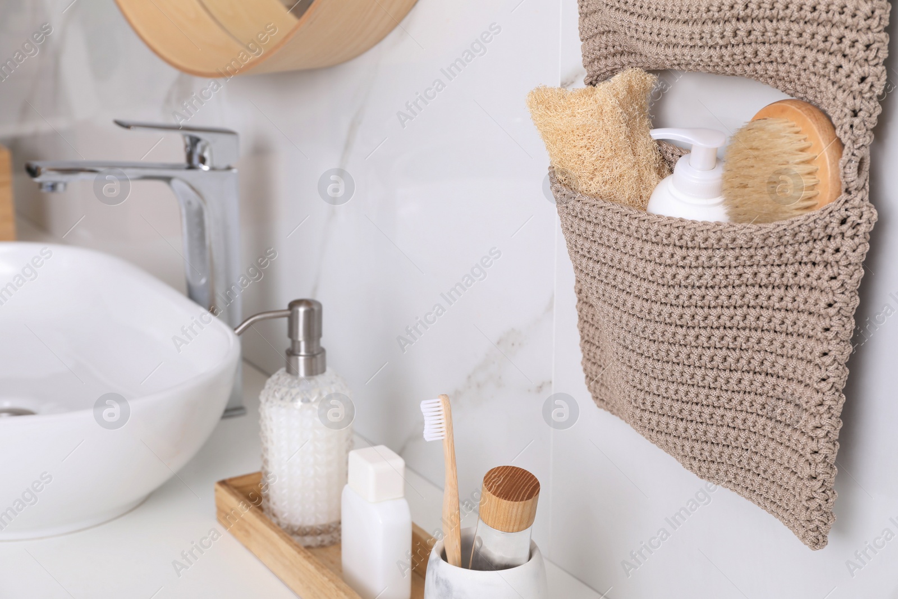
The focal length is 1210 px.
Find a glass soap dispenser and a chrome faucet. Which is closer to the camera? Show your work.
Glass soap dispenser: pixel (303, 432), depth ≈ 96.8 cm
Chrome faucet: pixel (197, 212), depth ≈ 119.0 cm
Comparison: 96.8 < 119.0
Answer: glass soap dispenser
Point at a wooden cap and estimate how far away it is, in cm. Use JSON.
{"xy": [509, 498], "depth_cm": 72.7}
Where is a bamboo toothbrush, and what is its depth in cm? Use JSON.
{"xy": [450, 494], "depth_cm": 77.8}
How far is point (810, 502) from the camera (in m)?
0.674
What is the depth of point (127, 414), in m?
0.863
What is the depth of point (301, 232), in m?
1.243
